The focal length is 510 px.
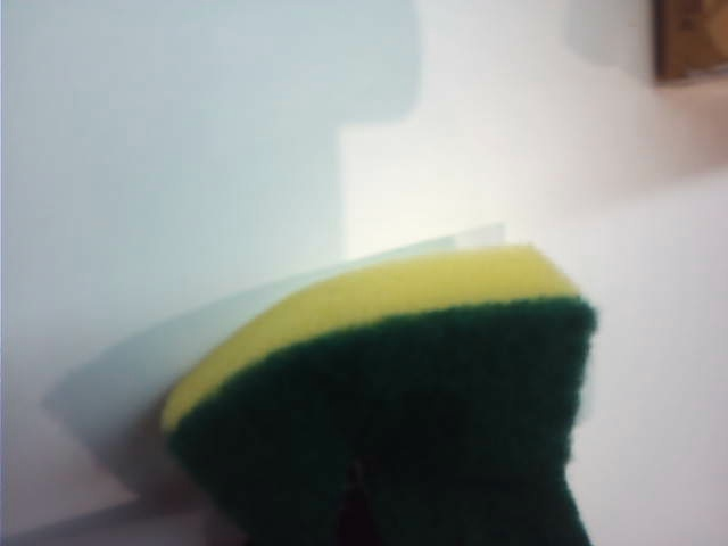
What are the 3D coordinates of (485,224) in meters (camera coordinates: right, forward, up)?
(0.024, 0.111, 0.011)

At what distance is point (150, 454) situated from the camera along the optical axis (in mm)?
89

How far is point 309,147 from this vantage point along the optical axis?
3.59 inches

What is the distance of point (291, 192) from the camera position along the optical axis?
91mm

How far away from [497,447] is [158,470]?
59mm

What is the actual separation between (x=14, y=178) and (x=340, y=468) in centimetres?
6.3

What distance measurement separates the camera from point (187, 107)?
0.268ft

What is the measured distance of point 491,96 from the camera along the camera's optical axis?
0.105 meters

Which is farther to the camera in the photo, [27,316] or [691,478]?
[691,478]

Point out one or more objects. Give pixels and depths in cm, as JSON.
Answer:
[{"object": "sponge", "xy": [398, 398], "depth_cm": 8.0}]

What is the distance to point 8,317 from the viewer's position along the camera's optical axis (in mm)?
77

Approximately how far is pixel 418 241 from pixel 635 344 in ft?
0.246

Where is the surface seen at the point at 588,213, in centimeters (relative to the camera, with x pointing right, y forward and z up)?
(5.1, 12.3, 1.5)

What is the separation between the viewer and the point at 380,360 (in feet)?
0.256

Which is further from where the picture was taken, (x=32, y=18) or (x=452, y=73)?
(x=452, y=73)

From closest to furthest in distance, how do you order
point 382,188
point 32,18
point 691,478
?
point 32,18, point 382,188, point 691,478

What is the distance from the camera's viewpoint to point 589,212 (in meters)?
0.123

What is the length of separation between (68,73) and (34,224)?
22 mm
